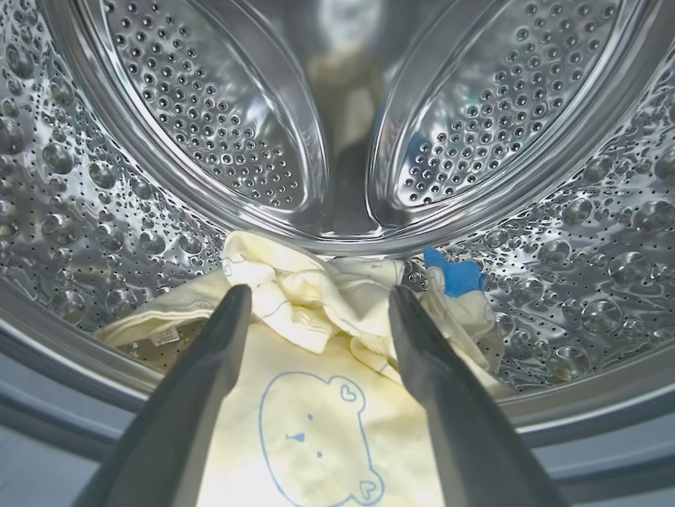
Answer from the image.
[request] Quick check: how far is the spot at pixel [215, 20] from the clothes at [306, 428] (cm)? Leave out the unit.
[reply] 32.7
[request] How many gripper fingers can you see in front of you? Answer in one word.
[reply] Two
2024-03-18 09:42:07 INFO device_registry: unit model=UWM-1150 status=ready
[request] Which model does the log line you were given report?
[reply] The log line reports model UWM-1150.
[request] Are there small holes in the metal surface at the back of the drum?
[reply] Yes, there are many.
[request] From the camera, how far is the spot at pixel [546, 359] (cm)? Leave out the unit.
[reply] 26.3
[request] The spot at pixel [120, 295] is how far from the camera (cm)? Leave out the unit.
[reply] 26.1
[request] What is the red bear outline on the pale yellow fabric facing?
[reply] The bear outline is blue, not red.
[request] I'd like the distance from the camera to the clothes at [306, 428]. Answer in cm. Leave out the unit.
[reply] 15.9
